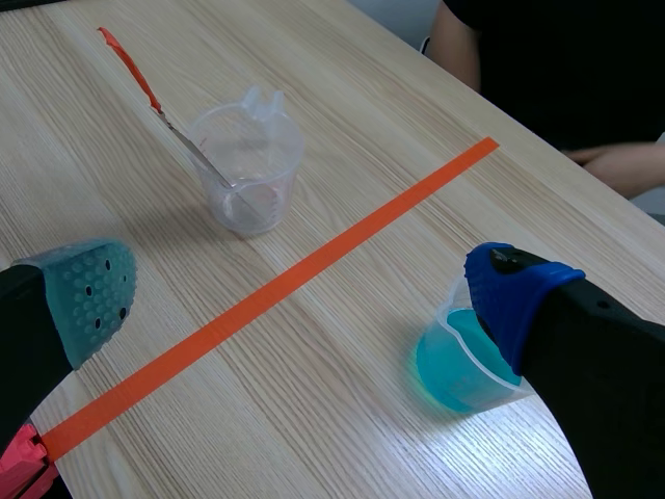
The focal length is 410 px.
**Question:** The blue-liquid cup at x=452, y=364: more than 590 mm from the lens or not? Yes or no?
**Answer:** no

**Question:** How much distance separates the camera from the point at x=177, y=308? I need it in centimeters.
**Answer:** Its depth is about 33.3 cm.

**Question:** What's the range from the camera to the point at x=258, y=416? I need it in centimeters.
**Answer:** I'd estimate 29.8 cm.

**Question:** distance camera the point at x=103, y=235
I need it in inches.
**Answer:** Looks like 14.0 in.

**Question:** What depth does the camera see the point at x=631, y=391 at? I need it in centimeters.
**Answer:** Somewhere near 6.4 cm.

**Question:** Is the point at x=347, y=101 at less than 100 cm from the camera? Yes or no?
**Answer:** yes

